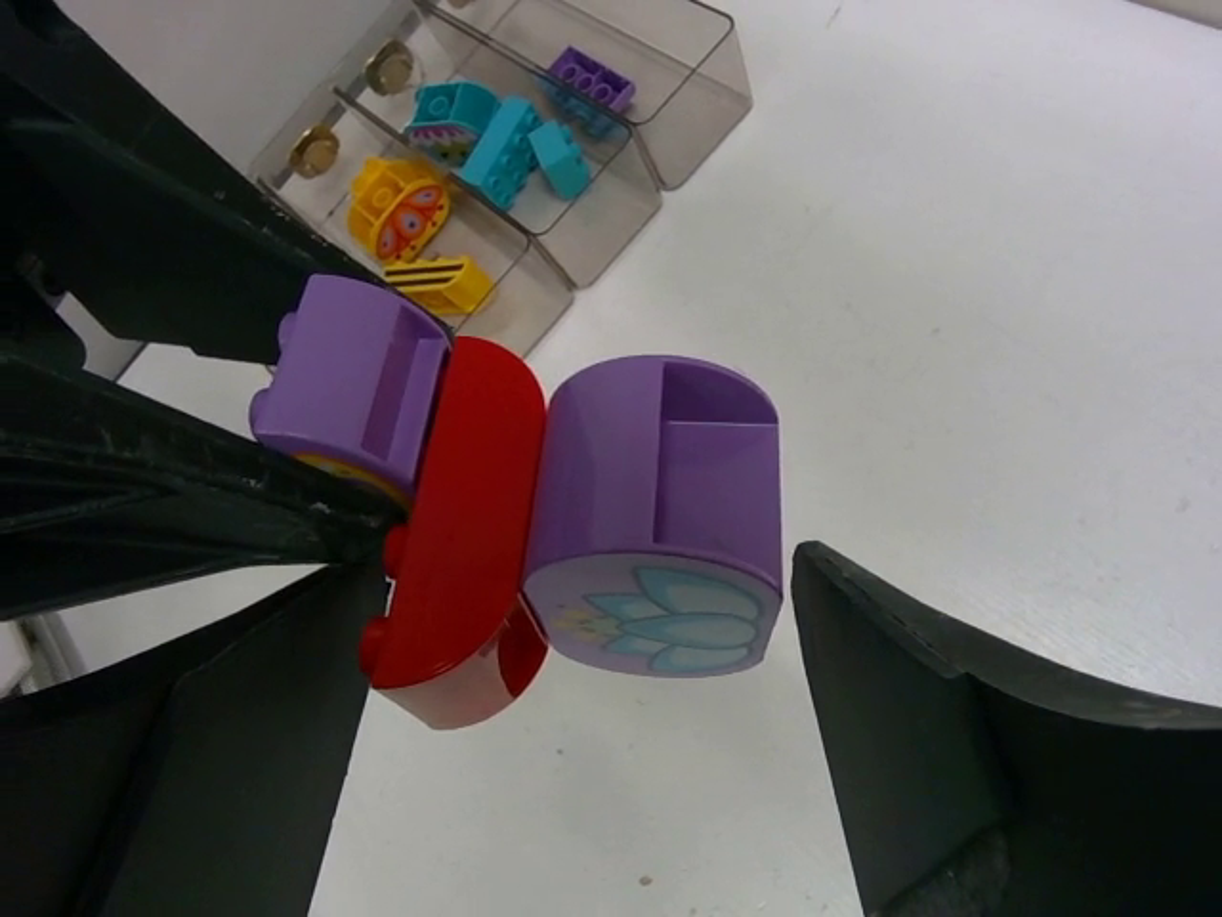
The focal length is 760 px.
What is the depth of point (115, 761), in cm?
7.0
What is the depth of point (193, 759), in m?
0.082
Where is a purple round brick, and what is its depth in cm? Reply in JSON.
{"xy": [655, 530], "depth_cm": 10.0}
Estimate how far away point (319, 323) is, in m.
0.117
